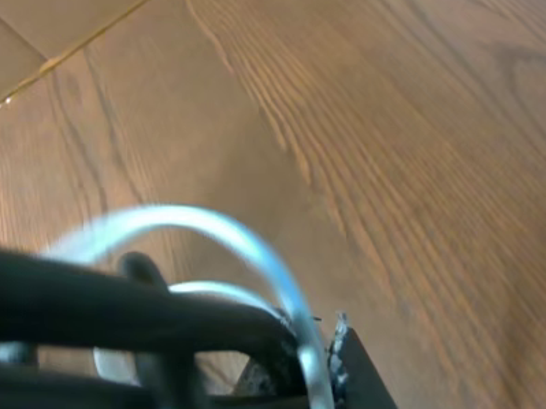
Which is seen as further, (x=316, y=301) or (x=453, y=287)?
(x=316, y=301)

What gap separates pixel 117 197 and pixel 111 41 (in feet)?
1.08

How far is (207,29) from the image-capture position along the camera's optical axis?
2.245 ft

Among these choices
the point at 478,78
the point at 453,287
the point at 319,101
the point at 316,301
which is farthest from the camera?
the point at 319,101

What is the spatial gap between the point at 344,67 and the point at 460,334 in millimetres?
340

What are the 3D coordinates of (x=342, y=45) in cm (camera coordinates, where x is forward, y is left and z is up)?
(56.0, -8.9, 20.1)

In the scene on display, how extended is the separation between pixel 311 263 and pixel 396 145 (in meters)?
0.15

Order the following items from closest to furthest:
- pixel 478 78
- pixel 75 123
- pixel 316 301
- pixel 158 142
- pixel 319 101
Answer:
pixel 316 301 < pixel 478 78 < pixel 319 101 < pixel 158 142 < pixel 75 123

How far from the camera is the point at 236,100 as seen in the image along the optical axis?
590mm

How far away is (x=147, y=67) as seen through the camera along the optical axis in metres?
0.70

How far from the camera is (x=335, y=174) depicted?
478mm

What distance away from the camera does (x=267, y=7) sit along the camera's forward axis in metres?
0.65

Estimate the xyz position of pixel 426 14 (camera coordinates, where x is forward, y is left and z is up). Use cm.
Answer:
(53.3, -18.7, 23.2)

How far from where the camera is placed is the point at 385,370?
1.219ft

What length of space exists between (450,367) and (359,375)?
1.078 ft

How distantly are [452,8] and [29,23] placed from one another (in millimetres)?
662

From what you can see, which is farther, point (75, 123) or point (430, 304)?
point (75, 123)

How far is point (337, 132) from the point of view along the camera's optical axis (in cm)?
50.4

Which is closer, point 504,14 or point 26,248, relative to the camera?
point 504,14

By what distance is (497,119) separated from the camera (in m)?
0.43

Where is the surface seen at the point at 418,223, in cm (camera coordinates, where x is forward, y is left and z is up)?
(41.8, -13.9, -1.8)

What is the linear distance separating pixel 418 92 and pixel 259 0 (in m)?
0.31

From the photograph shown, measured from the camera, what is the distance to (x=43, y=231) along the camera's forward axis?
61.9 centimetres
